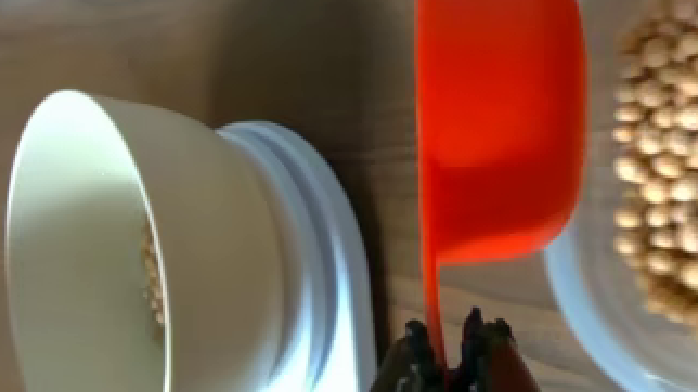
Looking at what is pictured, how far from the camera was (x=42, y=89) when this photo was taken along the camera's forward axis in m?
0.617

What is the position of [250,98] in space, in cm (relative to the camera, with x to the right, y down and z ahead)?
(-5.2, -5.3, 38.2)

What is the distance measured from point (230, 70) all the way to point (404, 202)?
0.148m

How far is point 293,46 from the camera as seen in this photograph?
1.150 ft

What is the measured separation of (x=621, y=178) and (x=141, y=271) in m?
0.283

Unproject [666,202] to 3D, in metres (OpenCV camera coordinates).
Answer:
(0.076, 0.002, 0.161)

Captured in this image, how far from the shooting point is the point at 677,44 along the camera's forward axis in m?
0.154

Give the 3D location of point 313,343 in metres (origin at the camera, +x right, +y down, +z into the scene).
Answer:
(-0.014, 0.061, 0.304)

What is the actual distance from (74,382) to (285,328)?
0.127 meters

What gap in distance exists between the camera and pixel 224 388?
0.900 ft

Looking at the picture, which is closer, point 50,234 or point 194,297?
point 194,297

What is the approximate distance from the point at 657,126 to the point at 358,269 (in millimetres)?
169

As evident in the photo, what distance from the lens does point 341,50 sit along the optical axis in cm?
32.4

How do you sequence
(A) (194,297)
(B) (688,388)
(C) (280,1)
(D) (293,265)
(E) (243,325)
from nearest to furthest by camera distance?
(B) (688,388) < (A) (194,297) < (E) (243,325) < (D) (293,265) < (C) (280,1)

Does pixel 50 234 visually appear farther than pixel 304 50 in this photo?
Yes

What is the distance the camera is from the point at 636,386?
150 mm

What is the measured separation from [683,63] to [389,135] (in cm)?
16.2

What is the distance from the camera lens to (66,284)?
37.6 centimetres

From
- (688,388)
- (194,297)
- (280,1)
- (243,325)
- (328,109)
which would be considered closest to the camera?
(688,388)

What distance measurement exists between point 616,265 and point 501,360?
96mm

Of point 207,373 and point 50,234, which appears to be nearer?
point 207,373

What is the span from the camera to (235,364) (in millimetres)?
275

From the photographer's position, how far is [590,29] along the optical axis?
0.520ft
